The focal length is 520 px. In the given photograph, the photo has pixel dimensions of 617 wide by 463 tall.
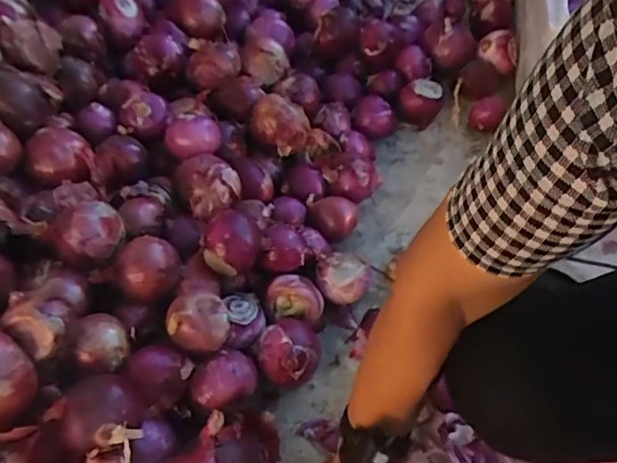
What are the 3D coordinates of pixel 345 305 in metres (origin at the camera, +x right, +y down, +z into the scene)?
(0.057, 0.117, 0.819)

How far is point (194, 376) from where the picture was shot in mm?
676

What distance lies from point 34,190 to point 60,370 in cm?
27.4

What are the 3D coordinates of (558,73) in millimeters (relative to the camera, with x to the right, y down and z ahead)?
(126, -80, 263)

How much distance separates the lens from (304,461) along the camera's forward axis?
2.274 feet

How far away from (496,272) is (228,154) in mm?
613

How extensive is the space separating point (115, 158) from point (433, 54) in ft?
2.292

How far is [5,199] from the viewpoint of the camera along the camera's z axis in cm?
72.1

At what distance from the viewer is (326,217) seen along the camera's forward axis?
87.4 centimetres

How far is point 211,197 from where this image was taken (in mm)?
775

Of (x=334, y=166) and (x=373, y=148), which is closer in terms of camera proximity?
(x=334, y=166)

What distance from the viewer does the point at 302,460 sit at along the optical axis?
2.277 feet

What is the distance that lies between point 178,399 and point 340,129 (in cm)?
60.3

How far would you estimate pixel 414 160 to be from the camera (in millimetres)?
1026

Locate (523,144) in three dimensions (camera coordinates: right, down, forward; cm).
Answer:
(11.9, -4.8, 29.1)

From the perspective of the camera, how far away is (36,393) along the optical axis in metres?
0.589

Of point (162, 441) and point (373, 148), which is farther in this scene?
point (373, 148)

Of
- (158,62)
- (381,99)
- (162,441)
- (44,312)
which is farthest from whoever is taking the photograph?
(381,99)

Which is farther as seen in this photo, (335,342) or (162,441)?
(335,342)

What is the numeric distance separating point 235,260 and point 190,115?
25.6 cm

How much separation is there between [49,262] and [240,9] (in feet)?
2.258

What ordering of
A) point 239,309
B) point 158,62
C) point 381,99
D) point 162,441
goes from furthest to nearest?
1. point 381,99
2. point 158,62
3. point 239,309
4. point 162,441

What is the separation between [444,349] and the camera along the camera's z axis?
43.1 centimetres
